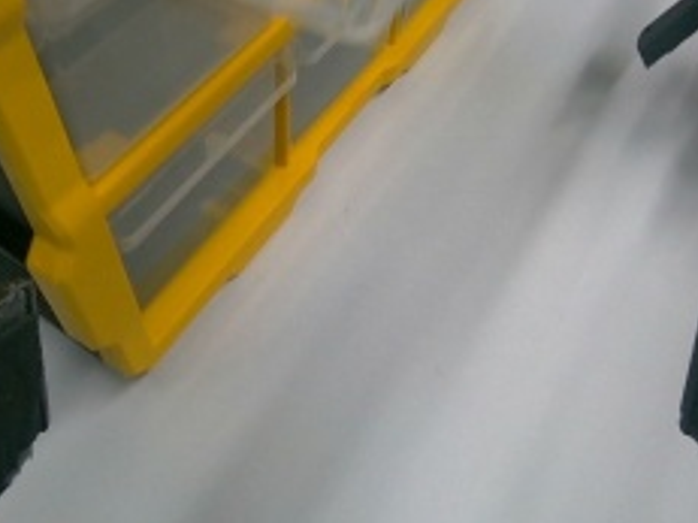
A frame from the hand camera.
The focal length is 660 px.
- Report the depth value at the spot at (657, 436).
[A] 6.6 inches
[B] 42.8 inches
[C] 12.3 inches
[D] 23.0 inches
- C
- The spot at (119, 258) vs the spot at (345, 364): is the first one nearer the camera?
[A] Yes
[B] No
- A
- is the spot at (116, 10) nearer to camera compared to the spot at (524, 264)
[A] No
[B] Yes
- B
- depth of the spot at (339, 373)
[A] 7.1 inches
[B] 12.5 inches
[C] 2.3 inches
[D] 4.0 inches
- B
- Now find how far the spot at (524, 264) is from the spot at (116, 10).
[A] 17.9 inches
[B] 3.0 inches
[C] 5.5 inches
[D] 9.9 inches
- D
